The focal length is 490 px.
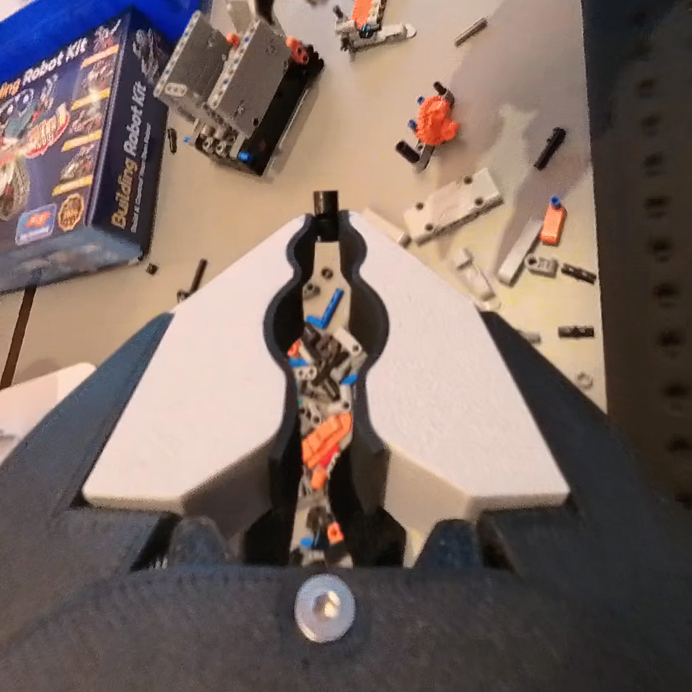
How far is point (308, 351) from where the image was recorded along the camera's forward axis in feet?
1.032

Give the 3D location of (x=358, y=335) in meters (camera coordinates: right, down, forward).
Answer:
(0.003, -0.003, 0.110)

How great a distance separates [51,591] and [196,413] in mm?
27

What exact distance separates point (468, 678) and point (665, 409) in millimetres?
206

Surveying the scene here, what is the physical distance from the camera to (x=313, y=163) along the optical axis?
34.3 centimetres

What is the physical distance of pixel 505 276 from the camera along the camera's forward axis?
0.263m

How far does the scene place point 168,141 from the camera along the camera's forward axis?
1.391 ft

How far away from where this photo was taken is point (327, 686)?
50mm

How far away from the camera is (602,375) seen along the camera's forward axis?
0.245 m

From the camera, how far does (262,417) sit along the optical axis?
76 mm

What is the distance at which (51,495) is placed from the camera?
0.066 m

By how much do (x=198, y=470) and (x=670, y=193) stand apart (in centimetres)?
24.5

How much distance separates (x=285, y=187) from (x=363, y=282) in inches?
10.87

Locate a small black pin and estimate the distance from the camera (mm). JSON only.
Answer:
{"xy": [326, 201], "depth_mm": 135}

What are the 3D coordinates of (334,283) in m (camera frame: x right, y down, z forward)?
(-0.008, -0.044, 0.320)
